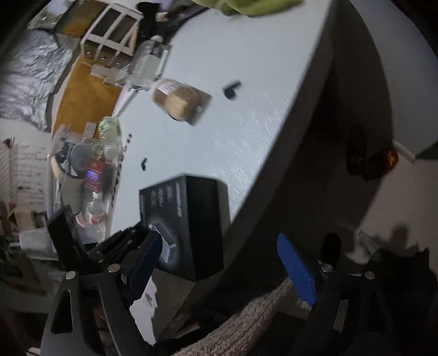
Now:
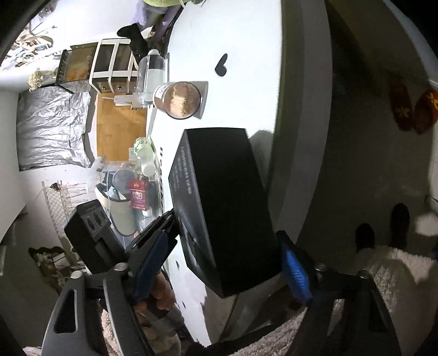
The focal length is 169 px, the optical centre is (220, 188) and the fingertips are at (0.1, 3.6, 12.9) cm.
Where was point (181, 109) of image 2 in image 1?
[178, 110]
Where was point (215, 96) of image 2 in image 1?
[216, 114]
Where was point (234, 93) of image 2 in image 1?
[236, 119]
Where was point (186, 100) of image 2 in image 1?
[187, 104]
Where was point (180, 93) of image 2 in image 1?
[183, 96]
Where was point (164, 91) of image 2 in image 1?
[172, 89]
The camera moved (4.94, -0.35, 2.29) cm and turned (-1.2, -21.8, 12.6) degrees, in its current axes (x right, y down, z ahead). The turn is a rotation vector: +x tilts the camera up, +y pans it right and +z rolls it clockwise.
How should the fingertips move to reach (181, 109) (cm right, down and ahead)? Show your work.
In image 1: (178, 110)
Lens distortion: noticeable, but triangulation still works here
Without the rotation = (178, 110) rotated by (1.2, 21.8, -12.6) degrees = (227, 113)
Disparity in x = 227 - 181 = 46 px
Pixels from centre = 227 - 220 = 7 px
Depth = (focal length · move right - pixels from centre · move ahead) / disparity = (169 · 4.94 - 7 · 2.29) / 46 = (834.86 - 16.03) / 46 = 818.83 / 46 = 17.8 cm
Right of the camera ≈ -4.6 cm
Down from the camera ≈ -9.1 cm
From the fingertips = (right, down, depth) - fingertips = (-4.6, -9.1, 17.8) - (0.1, 3.6, 12.9) = (-4.7, -12.7, 4.9) cm
Would closing now pinch that exact spot? no
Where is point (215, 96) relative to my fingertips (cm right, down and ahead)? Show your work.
In image 1: (216, 114)
Lens distortion: noticeable, but triangulation still works here
Without the rotation = (216, 114) rotated by (1.2, 21.8, -12.6) degrees = (265, 102)
Disparity in x = 265 - 215 = 50 px
Pixels from centre = 265 - 220 = 45 px
Depth = (focal length · move right - pixels from centre · move ahead) / disparity = (169 · 4.94 - 45 · 2.29) / 50 = (834.86 - 103.05) / 50 = 731.81 / 50 = 14.6 cm
Right of the camera ≈ -0.5 cm
Down from the camera ≈ -8.8 cm
From the fingertips = (right, down, depth) - fingertips = (-0.5, -8.8, 14.6) - (0.1, 3.6, 12.9) = (-0.6, -12.4, 1.7) cm
Would closing now pinch that exact spot? no
